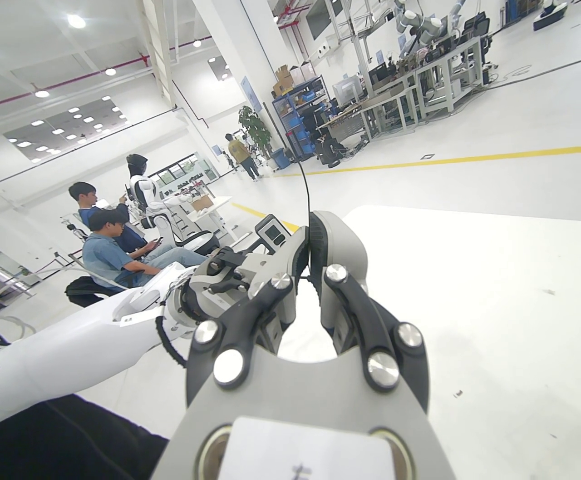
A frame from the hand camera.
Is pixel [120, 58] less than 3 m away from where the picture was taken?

No

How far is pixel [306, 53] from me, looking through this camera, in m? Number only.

6.11

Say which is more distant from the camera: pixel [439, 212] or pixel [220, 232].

pixel [220, 232]

